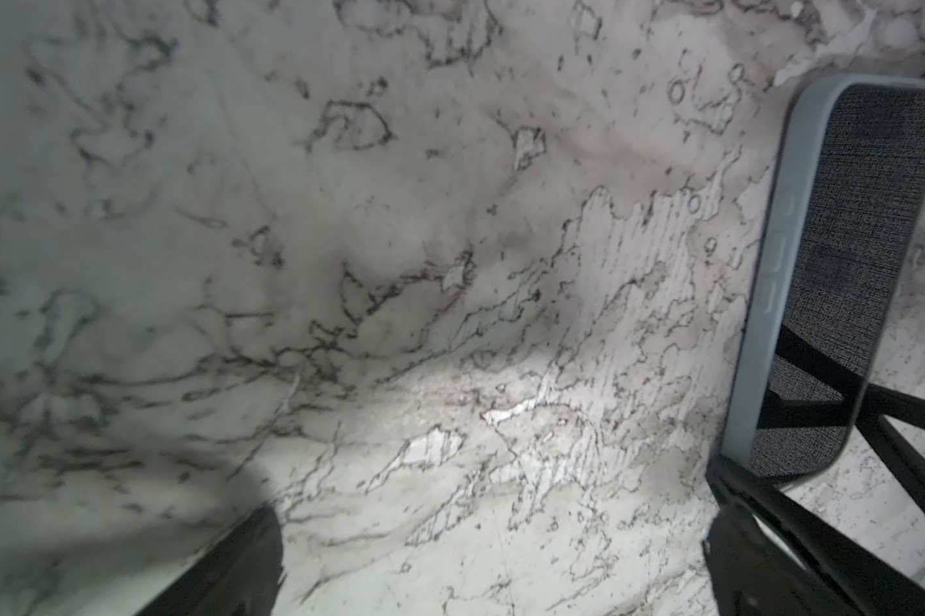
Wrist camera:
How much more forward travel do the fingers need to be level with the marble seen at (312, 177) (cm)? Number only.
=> 2.3
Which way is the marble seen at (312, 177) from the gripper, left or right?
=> left
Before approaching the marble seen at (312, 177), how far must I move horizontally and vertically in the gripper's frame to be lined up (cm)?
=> left: 3.3, then up: 6.7
